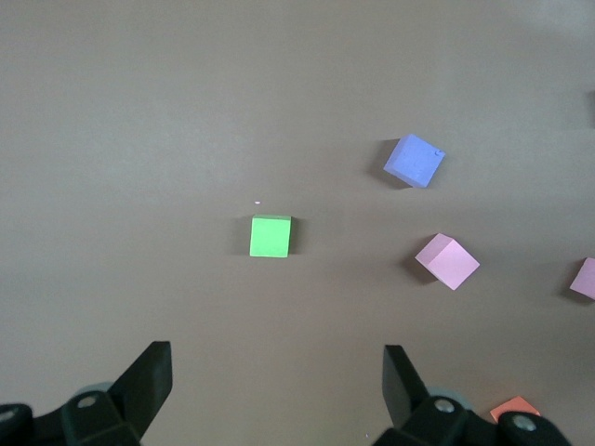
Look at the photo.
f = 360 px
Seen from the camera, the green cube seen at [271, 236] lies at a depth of 56.2 centimeters.
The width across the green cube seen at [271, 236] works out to 6.4 centimeters.
